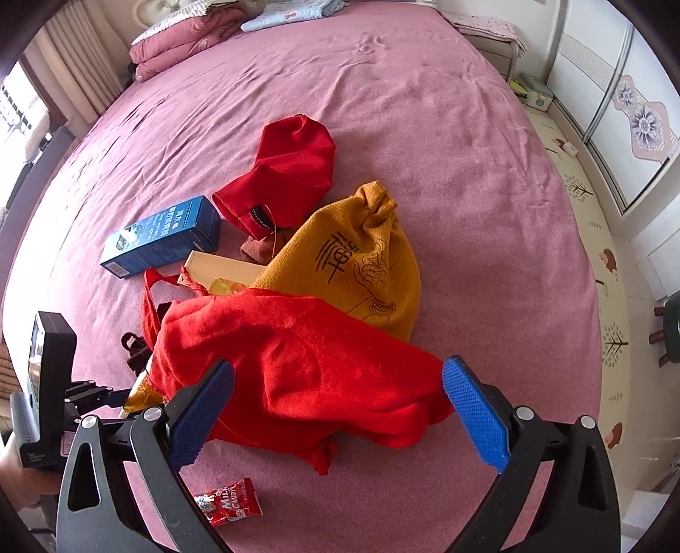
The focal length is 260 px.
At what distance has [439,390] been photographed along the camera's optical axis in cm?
10.9

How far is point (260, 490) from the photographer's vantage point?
16.5cm

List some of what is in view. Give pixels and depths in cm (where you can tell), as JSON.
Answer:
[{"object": "large red cloth bag", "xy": [297, 365], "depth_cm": 13.3}, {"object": "yellow drawstring bag", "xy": [357, 264], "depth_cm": 16.3}, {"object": "small red pouch", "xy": [289, 169]}, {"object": "gold box", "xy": [221, 272], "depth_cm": 20.3}]

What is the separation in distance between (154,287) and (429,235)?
1.021 feet

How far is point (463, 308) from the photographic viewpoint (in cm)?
20.6

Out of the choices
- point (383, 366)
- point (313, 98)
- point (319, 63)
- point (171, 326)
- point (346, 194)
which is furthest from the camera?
point (319, 63)

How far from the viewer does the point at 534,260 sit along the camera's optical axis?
0.22 metres

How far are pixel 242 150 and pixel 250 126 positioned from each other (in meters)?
0.07

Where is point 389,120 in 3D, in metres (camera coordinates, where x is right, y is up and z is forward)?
(0.071, 0.231, 0.307)

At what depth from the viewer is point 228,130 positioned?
354 mm

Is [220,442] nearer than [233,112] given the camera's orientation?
Yes

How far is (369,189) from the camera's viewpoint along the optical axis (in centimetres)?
17.2

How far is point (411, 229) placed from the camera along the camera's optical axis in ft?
0.79

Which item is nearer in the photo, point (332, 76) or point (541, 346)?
point (541, 346)

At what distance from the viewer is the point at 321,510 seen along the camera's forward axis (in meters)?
0.15

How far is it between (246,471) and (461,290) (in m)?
0.25

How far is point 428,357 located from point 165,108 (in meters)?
0.84

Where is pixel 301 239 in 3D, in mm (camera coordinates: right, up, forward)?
(-23, 29, 159)
